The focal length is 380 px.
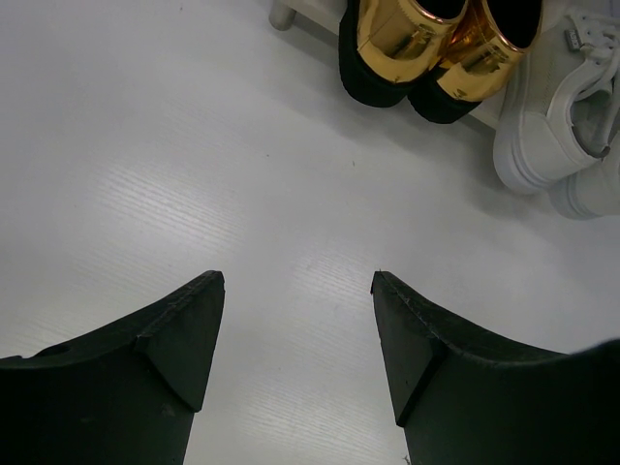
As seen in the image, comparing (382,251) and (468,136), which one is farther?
(468,136)

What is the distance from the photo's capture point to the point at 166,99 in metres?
0.353

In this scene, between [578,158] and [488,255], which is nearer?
[578,158]

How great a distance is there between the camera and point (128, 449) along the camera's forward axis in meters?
0.077

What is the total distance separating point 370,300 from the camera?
39.7 centimetres

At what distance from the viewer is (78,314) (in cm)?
31.9

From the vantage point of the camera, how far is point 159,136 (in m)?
0.349

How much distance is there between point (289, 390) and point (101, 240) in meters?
0.221

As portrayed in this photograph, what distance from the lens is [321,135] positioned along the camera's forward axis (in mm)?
396

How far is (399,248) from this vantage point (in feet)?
1.351

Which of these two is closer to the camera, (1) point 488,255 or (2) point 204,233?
(2) point 204,233

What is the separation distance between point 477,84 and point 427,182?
14.0 centimetres

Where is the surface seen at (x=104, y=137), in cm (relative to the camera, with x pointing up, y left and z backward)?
(9.0, 18.6, -33.5)

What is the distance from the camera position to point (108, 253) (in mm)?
329

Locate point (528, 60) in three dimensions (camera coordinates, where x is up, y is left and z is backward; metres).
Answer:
(0.174, -0.212, -0.369)

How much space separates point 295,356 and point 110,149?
256mm

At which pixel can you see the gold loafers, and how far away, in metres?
[436, 48], 0.277 metres

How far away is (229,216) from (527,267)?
36.1 centimetres
